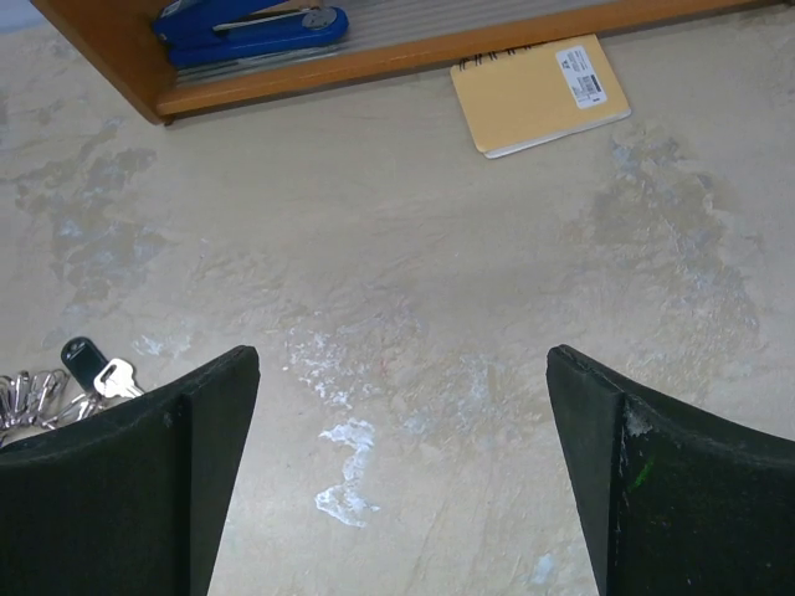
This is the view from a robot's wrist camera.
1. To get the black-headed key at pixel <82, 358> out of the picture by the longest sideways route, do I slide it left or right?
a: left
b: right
b: right
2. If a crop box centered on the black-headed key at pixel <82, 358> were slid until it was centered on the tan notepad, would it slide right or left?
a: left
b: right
b: right
